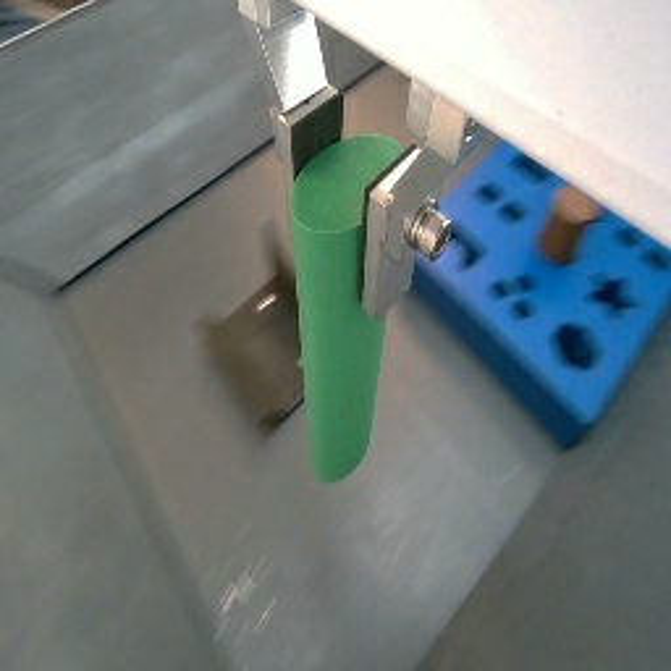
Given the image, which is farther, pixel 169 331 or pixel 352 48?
pixel 352 48

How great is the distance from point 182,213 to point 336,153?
0.48 metres

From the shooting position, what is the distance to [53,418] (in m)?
0.39

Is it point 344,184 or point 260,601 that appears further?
point 260,601

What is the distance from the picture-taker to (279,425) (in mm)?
427

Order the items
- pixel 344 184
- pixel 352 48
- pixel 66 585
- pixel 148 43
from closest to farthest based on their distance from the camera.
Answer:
pixel 344 184 < pixel 66 585 < pixel 148 43 < pixel 352 48

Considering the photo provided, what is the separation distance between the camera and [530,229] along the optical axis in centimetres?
46.0

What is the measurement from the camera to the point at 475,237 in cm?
45.8

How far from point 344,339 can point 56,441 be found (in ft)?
1.16

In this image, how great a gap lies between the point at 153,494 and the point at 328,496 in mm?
174

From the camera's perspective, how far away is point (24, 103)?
48.7 centimetres

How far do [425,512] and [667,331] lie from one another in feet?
1.00

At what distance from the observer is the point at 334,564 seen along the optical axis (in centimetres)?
37.0

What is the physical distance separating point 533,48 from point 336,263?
7.1 cm

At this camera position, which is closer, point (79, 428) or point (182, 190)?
point (79, 428)

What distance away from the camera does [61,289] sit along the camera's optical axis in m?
0.51

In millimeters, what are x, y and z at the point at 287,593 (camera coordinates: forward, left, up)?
(361, 36, -172)

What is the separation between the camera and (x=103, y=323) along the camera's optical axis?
490 millimetres

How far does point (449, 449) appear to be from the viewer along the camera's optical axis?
0.41 metres

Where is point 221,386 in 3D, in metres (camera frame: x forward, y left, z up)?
(0.449, 0.117, -0.042)

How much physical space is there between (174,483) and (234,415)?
7.7 centimetres

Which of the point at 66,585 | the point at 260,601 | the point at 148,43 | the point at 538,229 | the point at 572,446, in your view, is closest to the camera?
the point at 66,585

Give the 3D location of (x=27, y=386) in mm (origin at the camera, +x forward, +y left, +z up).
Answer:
(401, 297, -38)
